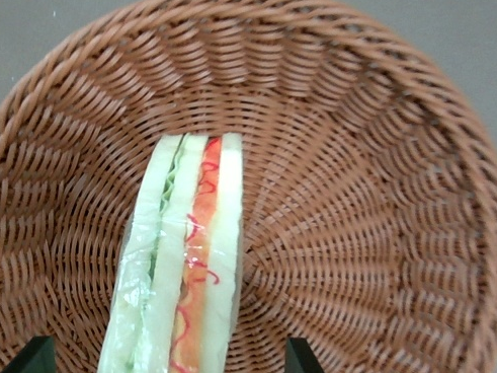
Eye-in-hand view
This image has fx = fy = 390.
What's the forward offset of the basket at (361, 172) from the fingertips along the tool axis?
a. 83 mm
b. 288 mm
c. 155 mm
a.
Compute the distance from the fingertips to the sandwich at (176, 305).
a. 19 mm
b. 34 mm
a.
does the gripper need to shift left to line up with the basket at (361, 172)
a. Yes
b. No
b.
up or down in the cam view to aim at the basket at (361, 172)
a. up
b. down
a.
